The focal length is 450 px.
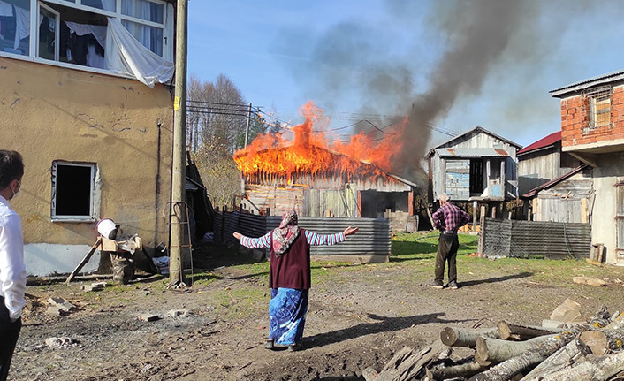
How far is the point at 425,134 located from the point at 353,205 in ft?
39.6

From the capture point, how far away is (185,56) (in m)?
9.20

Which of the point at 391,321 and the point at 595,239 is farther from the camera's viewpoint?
the point at 595,239

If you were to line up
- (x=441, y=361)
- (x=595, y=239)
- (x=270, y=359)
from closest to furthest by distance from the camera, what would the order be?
(x=441, y=361)
(x=270, y=359)
(x=595, y=239)

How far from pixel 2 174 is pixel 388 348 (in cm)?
438

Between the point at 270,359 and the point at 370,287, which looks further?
the point at 370,287

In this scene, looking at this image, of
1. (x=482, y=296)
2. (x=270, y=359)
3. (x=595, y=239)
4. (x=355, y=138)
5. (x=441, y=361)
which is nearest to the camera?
(x=441, y=361)

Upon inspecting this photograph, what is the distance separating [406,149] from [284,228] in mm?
30381

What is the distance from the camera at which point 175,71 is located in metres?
10.3

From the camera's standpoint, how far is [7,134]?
9172 mm

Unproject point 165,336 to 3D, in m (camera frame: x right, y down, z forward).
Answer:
(-1.91, 1.90, 5.91)

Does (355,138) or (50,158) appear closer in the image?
(50,158)

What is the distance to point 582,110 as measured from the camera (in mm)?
14133

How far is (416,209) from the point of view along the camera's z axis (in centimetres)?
3173

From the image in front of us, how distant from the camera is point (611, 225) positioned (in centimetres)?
1462

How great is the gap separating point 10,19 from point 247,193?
15.9 metres

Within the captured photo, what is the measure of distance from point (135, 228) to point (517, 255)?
38.8 feet

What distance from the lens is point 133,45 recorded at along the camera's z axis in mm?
10656

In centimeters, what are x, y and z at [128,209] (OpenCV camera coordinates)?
(-422, 43, 1041)

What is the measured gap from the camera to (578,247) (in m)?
15.5

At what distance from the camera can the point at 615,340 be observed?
4016mm

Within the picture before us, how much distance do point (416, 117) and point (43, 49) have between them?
25.9m

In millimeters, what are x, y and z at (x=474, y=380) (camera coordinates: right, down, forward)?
(1372, 1607, 3828)
